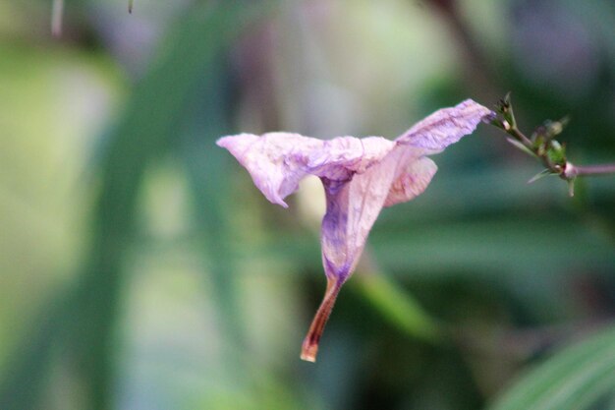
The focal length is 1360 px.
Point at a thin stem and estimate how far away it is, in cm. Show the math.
Location: (319, 322)
Opposite edges: (305, 360), (335, 280)
Size in the image = √((335 − 305)² + (360 − 280)²) = 85 px
Physical size ≈ 1.2 cm
Depth = focal length × physical size / size in the image = 1360 × 1.2 / 85 = 19.2 cm
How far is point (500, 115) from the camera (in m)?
0.204
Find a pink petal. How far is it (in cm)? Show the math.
Location: (302, 158)
Opposite edges: (219, 145), (394, 145)
Size in the image = 394 − 219 = 175 px
Physical size ≈ 2.4 cm
Depth = focal length × physical size / size in the image = 1360 × 2.4 / 175 = 18.7 cm
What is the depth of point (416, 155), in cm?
19.8
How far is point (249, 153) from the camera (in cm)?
19.2
